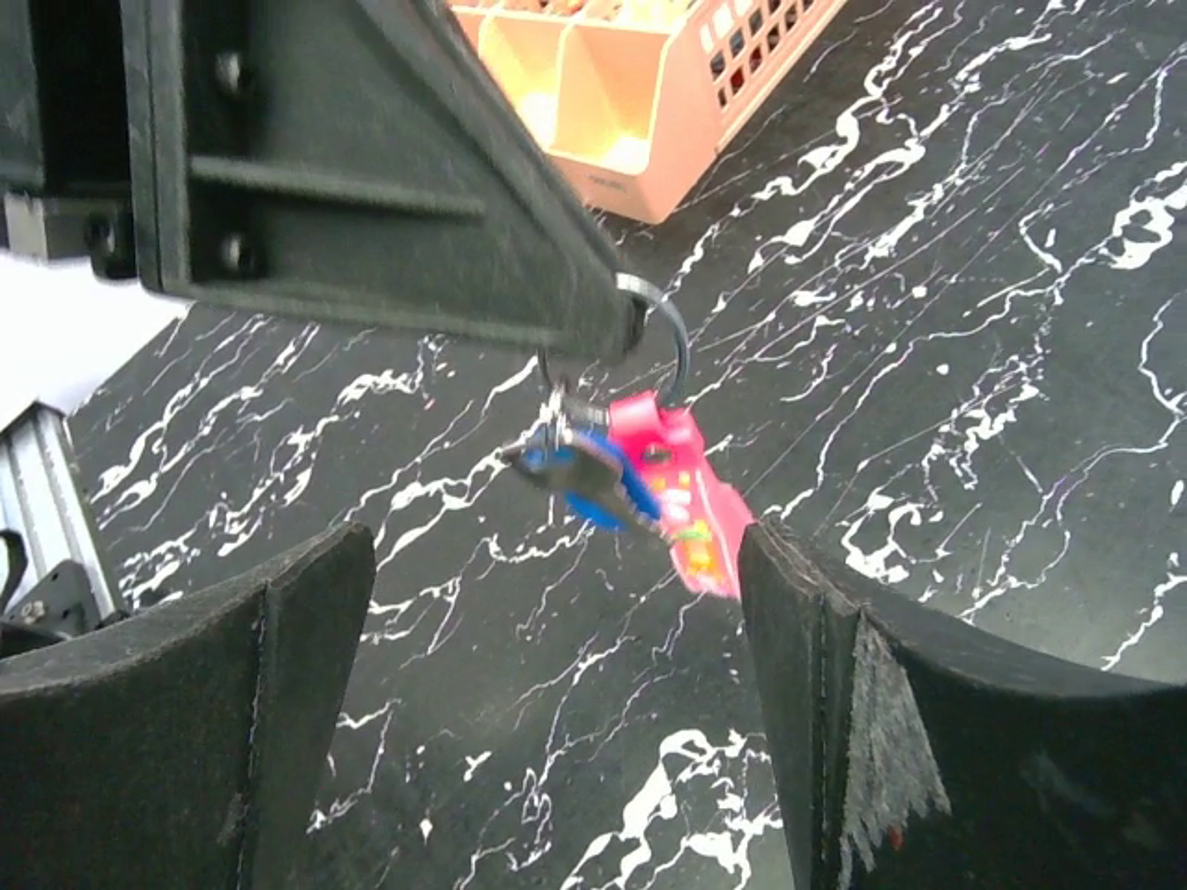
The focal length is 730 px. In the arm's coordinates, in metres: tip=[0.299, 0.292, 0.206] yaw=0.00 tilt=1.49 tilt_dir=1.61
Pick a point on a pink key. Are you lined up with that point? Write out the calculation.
Pink key: at (707, 514)
Spot straight below the gripper: (746, 733)
Offset right in the picture ≈ 0.028 m, ignoring height (the point only appears left of the landing spot because of the viewpoint)
Offset up in the picture ≈ 0.007 m
Picture right, in the arm's axes = (cos(yaw), sin(yaw)) = (cos(0.00), sin(0.00)) = (1.000, 0.000)
Picture up, in the arm's axes = (-sin(yaw), cos(yaw)) = (0.000, 1.000)
Move = offset right · picture right + offset up · picture up = 0.028 · (1.000, 0.000) + 0.007 · (0.000, 1.000) = (0.028, 0.007) m
Goal = tip + move = (0.299, 0.292) + (0.028, 0.007) = (0.327, 0.299) m
Length of the move = √(0.028² + 0.007²) = 0.029 m
Lined up (within 0.02 m)? 0.029 ≥ 0.02, so no
